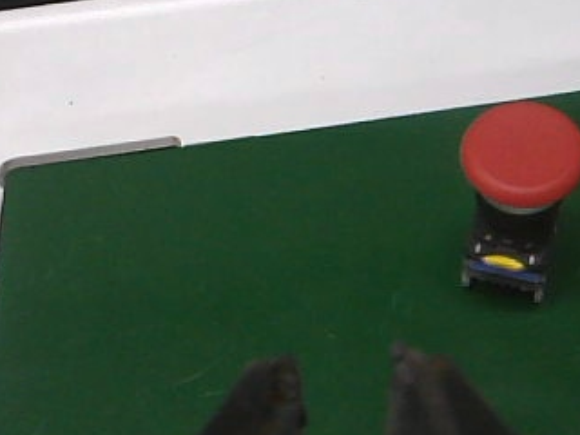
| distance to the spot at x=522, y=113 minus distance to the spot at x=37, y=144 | -20.4 centimetres |
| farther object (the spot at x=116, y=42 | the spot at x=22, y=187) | the spot at x=116, y=42 |
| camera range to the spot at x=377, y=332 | 32.6 centimetres |
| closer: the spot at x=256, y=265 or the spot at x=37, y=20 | the spot at x=256, y=265 |
